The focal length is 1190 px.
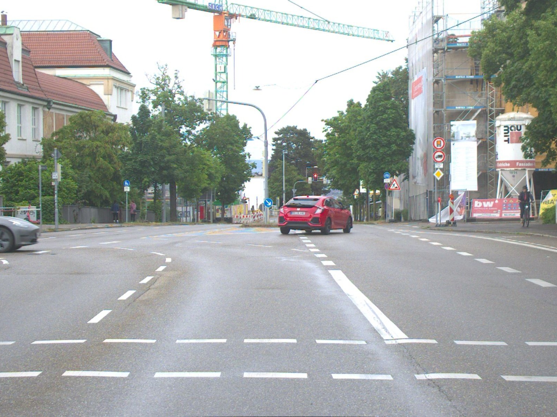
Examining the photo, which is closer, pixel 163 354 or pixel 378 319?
pixel 163 354

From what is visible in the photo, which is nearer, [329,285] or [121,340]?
[121,340]

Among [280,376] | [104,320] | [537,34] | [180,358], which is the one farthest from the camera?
[537,34]

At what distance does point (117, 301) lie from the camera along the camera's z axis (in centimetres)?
1640

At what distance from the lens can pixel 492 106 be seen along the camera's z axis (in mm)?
77497

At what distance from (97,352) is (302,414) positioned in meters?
3.59

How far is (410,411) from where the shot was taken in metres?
8.20

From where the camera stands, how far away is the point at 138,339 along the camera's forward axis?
39.6ft

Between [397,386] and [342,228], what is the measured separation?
34.4 meters

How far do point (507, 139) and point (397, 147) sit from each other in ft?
25.2

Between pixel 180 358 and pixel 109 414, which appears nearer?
pixel 109 414

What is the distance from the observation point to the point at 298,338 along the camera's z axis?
12.3 m

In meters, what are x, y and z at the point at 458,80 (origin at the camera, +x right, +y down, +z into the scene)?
(12.04, -8.52, 79.76)

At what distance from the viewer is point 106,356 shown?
10.7 metres

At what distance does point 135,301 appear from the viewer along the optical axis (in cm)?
1637

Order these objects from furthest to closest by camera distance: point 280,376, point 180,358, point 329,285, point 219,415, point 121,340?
point 329,285
point 121,340
point 180,358
point 280,376
point 219,415

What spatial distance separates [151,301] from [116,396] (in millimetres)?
7627

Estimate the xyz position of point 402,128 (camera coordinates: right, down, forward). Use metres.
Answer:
(8.08, -5.18, 77.79)

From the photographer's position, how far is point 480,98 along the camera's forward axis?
257ft

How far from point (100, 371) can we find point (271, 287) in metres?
9.11

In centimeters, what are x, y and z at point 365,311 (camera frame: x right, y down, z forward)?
(109, 128, 1492)

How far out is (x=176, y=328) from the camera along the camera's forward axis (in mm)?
13107

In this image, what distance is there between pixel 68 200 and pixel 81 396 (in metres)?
59.5
